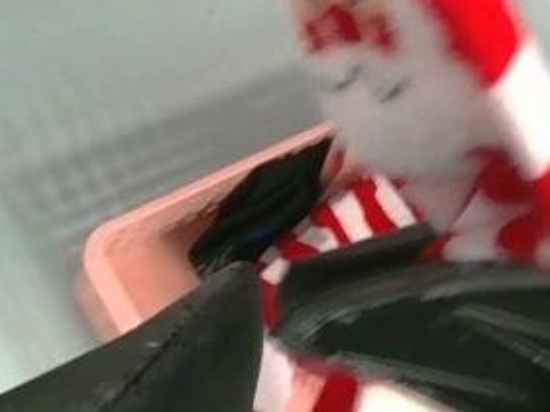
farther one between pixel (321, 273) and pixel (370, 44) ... pixel (321, 273)
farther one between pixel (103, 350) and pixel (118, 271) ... pixel (118, 271)
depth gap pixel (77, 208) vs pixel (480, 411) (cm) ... 33.9
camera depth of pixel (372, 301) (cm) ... 17.0
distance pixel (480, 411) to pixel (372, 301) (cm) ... 4.2
